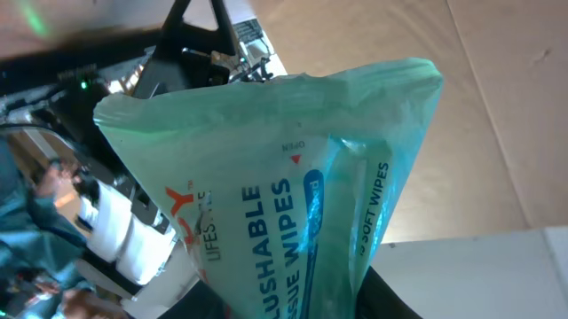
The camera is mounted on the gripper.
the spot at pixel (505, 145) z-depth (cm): 63.8
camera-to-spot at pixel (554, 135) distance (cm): 58.3
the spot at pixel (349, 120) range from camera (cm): 6.7
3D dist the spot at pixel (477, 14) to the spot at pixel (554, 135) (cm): 29.2
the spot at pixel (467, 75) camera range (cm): 61.5
